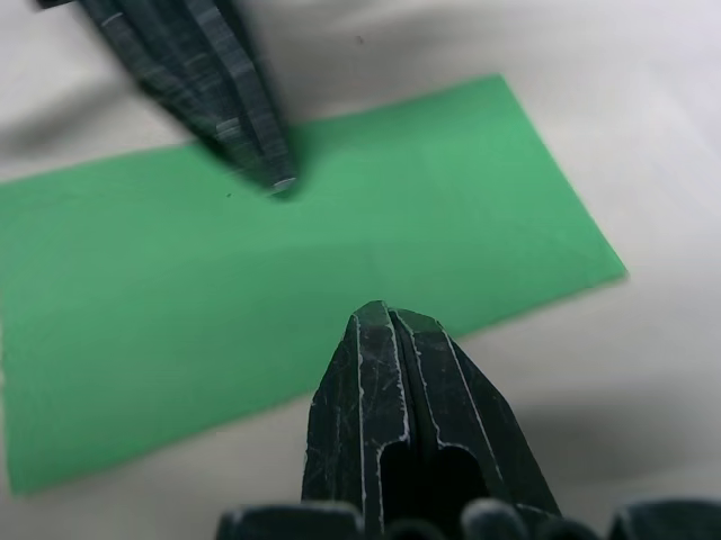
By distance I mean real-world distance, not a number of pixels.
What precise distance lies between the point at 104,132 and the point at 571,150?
14.2cm

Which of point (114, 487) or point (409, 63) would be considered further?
point (409, 63)

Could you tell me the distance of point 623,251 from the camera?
12.1 cm

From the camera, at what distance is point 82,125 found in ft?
0.424

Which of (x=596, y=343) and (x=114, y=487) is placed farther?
(x=596, y=343)

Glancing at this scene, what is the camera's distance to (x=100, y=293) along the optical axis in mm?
107

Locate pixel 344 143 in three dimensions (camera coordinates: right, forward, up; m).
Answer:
(-0.005, 0.129, 0.036)

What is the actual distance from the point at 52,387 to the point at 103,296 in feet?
0.074

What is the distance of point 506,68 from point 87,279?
14.4 cm

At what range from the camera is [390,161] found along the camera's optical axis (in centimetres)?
12.8

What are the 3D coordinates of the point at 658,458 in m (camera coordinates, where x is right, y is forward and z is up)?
(0.067, 0.098, -0.043)

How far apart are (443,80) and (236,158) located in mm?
78

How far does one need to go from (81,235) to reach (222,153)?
4.4 centimetres

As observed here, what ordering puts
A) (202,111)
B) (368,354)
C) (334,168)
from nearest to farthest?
(368,354), (202,111), (334,168)

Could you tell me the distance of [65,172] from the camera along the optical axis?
12.2 cm

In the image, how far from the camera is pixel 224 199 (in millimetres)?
119

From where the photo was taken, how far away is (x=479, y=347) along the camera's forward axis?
0.106 metres

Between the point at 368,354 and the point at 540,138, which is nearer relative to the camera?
the point at 368,354

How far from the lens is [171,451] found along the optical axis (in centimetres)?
9.3

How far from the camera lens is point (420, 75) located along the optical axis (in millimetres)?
145

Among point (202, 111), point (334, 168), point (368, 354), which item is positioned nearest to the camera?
point (368, 354)

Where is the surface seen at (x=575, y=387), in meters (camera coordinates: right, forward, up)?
(0.051, 0.104, -0.029)

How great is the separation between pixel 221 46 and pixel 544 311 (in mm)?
100
